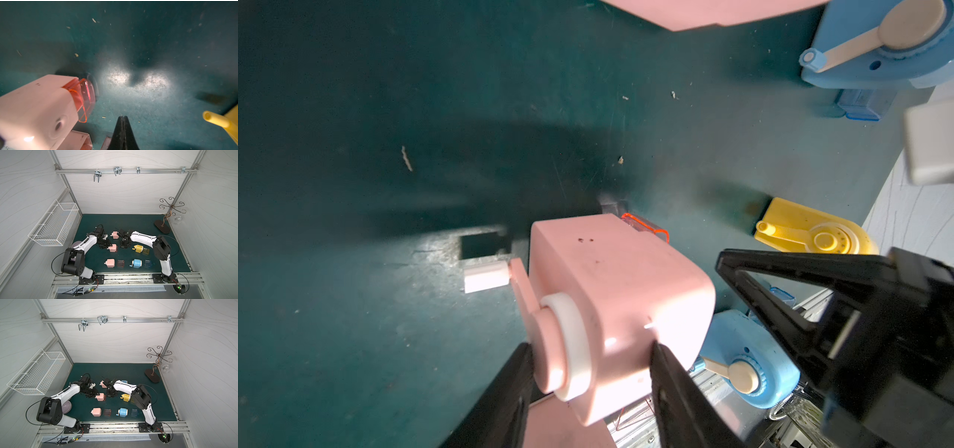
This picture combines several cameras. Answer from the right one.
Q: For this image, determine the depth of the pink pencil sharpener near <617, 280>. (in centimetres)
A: 9.2
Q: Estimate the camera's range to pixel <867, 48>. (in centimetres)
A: 16.7
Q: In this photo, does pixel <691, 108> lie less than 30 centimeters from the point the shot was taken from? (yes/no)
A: Yes
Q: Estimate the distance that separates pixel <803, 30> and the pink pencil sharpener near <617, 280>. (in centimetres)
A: 23.4
